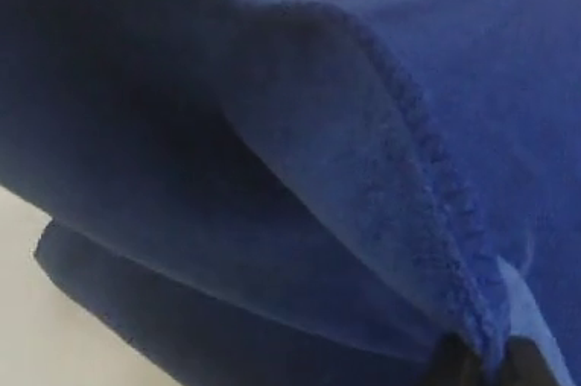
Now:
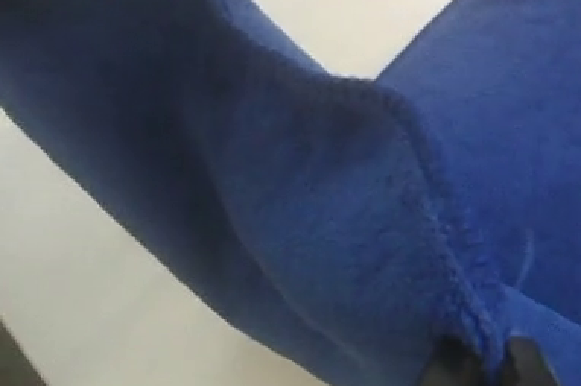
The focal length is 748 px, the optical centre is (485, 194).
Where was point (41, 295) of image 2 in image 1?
out of view
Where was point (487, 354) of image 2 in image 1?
on the gripper
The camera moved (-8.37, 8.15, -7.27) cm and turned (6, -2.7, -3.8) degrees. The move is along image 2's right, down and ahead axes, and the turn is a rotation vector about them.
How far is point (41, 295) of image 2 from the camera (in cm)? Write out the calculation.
Match in image 1: out of view, so can't triangulate
Depth by eye ≈ 45.7 cm
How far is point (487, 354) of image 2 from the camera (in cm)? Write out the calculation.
Match in image 1: it moves with the camera, so can't triangulate
Depth by eye ≈ 10.7 cm
